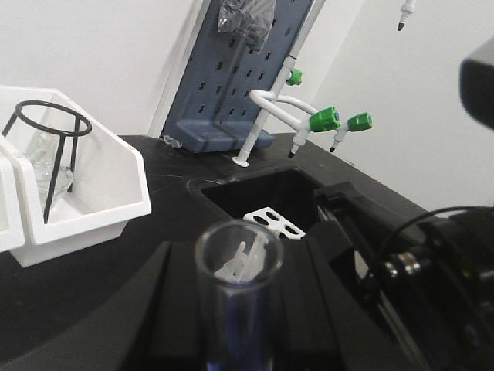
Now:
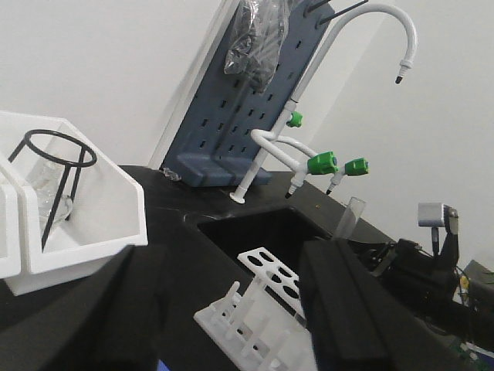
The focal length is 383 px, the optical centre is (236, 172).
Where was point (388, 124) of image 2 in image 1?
[391, 76]
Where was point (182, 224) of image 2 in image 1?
[186, 190]
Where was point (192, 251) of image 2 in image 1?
[198, 216]
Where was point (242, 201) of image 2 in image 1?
[246, 164]
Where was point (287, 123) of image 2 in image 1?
[286, 81]
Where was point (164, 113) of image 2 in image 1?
[159, 78]
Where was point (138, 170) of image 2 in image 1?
[138, 139]
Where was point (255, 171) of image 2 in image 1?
[256, 134]
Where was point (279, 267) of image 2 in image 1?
[285, 225]
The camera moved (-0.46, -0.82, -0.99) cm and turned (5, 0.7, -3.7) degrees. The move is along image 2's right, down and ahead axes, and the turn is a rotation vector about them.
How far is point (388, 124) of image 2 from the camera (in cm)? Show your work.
Same point in image 1: (391, 76)
Lens distortion: small
Corrected for the turn = (391, 76) rotated by (-5, -0.7, 3.7) degrees = (388, 121)
Shift in y = 121 - 124 = -3 px, too small to triangulate
Depth: about 140.8 cm
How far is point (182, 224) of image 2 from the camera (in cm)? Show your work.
Same point in image 1: (186, 190)
Lens distortion: small
Corrected for the turn = (186, 190) rotated by (-5, -0.7, 3.7) degrees = (179, 220)
Shift in y = 220 - 224 = -4 px, too small to triangulate
Depth: about 71.9 cm
